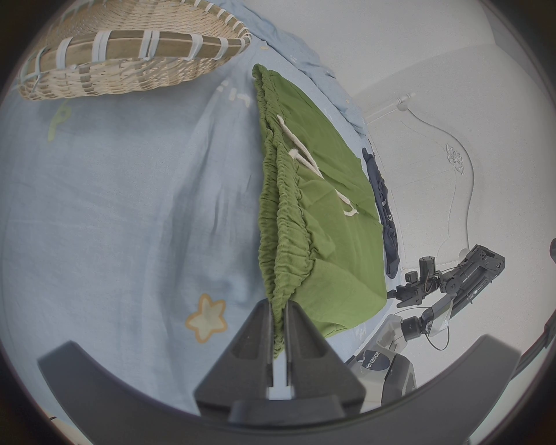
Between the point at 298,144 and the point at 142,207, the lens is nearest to the point at 142,207.
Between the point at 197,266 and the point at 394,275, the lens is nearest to the point at 197,266.
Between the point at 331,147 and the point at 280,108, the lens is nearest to the point at 280,108.
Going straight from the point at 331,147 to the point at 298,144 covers 5.6in.
